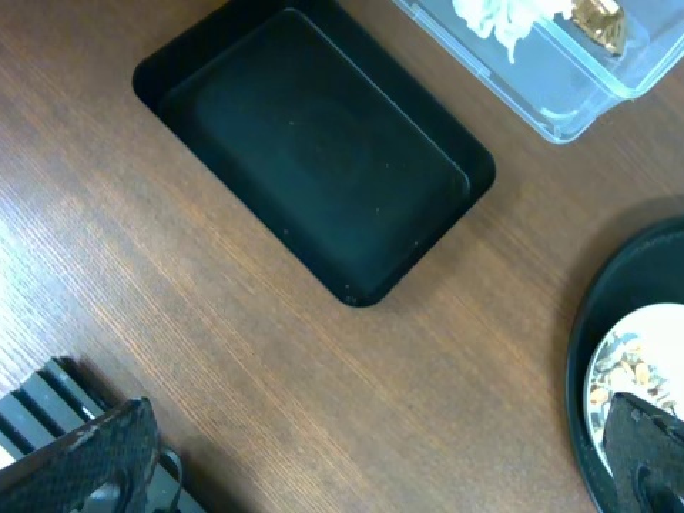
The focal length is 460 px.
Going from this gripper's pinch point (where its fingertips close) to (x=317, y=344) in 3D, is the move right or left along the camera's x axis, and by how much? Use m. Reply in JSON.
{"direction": "left", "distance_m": 0.028}

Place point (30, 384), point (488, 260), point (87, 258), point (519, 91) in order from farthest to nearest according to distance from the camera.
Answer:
point (519, 91) > point (488, 260) > point (87, 258) > point (30, 384)

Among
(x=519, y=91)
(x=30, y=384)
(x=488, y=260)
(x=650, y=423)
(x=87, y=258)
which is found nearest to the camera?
(x=650, y=423)

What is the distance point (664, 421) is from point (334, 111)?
397mm

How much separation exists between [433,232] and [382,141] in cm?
9.8

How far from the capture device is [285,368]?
1.256 feet

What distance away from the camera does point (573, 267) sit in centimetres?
42.5

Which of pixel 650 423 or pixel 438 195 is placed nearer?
pixel 650 423

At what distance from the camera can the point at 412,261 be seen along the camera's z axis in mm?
406

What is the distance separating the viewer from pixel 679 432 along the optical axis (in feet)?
0.226

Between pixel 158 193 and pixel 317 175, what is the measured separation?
0.133 m

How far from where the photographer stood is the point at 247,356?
1.252ft

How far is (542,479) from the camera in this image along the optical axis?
0.383 m

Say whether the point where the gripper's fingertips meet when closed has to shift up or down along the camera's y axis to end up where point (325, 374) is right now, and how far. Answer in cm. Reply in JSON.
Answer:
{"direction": "down", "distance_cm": 6.3}

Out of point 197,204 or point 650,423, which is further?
point 197,204

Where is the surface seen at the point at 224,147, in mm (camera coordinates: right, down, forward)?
(-101, -95, 414)

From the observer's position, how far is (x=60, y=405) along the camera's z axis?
0.349 m

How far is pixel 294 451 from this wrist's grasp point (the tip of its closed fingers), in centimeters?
30.5

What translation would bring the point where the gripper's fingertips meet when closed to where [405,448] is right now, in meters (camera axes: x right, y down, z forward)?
(0.045, 0.125, 0.284)

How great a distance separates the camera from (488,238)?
42.2 cm

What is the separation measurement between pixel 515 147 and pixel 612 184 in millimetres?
110

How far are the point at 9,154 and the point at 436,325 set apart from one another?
37.8 cm

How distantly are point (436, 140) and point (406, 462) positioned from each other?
0.287 metres

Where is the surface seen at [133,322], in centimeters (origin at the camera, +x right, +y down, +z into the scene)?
(-16.3, 5.2, 38.0)

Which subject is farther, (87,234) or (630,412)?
(87,234)

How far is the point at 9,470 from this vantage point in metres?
0.069

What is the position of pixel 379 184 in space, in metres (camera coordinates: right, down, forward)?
(0.035, -0.065, 0.420)
